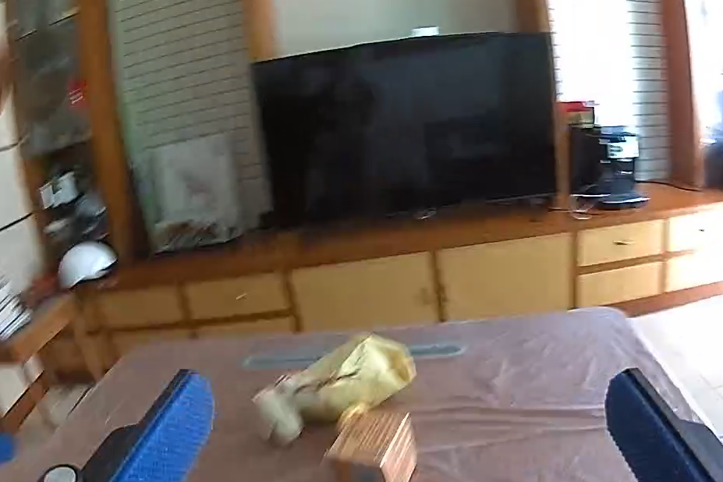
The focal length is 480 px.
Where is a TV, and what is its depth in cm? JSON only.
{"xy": [405, 126], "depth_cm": 187.1}
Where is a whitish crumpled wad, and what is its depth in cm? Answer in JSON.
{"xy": [281, 416], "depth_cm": 40.5}
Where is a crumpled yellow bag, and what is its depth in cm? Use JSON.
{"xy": [363, 376], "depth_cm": 43.8}
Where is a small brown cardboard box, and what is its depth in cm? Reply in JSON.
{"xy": [376, 462], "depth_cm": 31.6}
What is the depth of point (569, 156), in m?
2.02
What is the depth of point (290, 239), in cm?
206.6
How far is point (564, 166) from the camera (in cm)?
199.4
